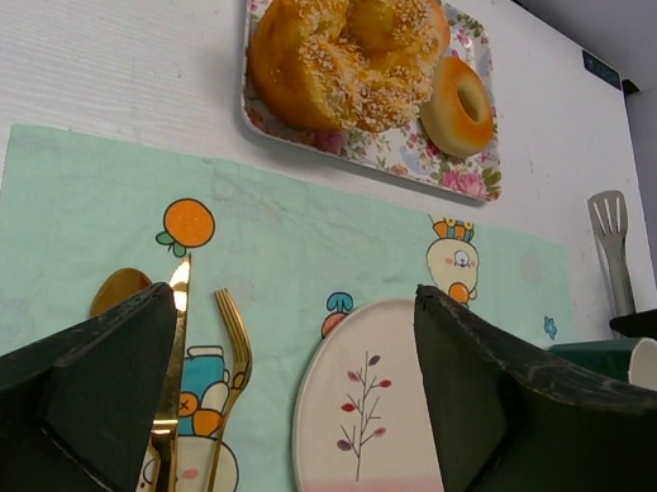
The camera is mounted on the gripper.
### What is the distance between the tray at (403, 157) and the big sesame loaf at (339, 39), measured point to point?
14.4 cm

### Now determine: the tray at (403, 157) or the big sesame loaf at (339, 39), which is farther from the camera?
The tray

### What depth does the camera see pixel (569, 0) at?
66.3 cm

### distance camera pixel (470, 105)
48.2 cm

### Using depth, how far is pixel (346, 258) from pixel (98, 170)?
19.4 cm

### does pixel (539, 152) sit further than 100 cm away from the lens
No

